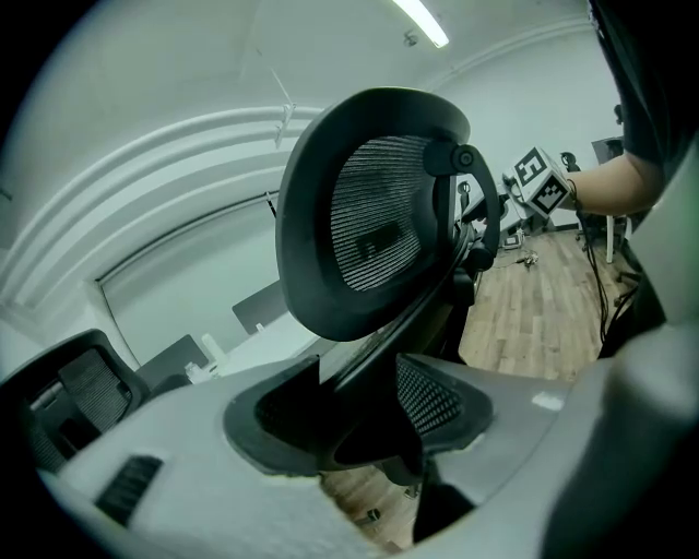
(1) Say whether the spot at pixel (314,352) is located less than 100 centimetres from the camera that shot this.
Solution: Yes.
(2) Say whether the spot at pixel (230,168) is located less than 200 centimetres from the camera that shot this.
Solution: Yes.
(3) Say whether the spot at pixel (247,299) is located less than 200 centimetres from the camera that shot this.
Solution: Yes.
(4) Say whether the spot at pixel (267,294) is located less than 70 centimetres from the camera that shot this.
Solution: No.
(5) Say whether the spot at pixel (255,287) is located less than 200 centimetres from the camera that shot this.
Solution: Yes.
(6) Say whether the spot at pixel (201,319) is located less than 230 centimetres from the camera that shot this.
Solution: Yes.
